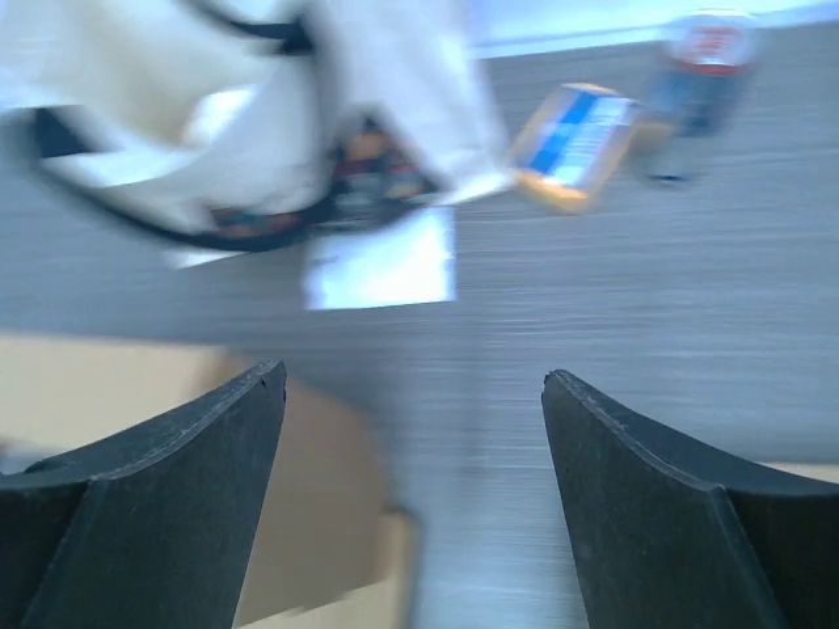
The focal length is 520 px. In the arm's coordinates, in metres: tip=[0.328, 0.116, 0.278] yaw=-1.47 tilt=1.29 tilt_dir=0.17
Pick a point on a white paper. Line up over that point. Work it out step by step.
White paper: pixel (397, 265)
Spot straight below the gripper: (495, 473)
Offset right in the picture: about -0.079 m
Offset up in the picture: about 0.183 m
Picture right, in the arm's axes = (cos(yaw), sin(yaw)) = (cos(-1.47), sin(-1.47)) = (0.101, -0.995)
Picture up, in the arm's axes = (-sin(yaw), cos(yaw)) = (0.995, 0.101)
Move = offset right * picture right + offset up * picture up = -0.079 * (0.101, -0.995) + 0.183 * (0.995, 0.101) = (0.174, 0.097) m
Goal = tip + move = (0.328, 0.116) + (0.174, 0.097) = (0.502, 0.213) m
Length of the move = sqrt(0.174^2 + 0.097^2) = 0.199 m
Lined up already (within 0.02 m)? 0.199 >= 0.02, so no
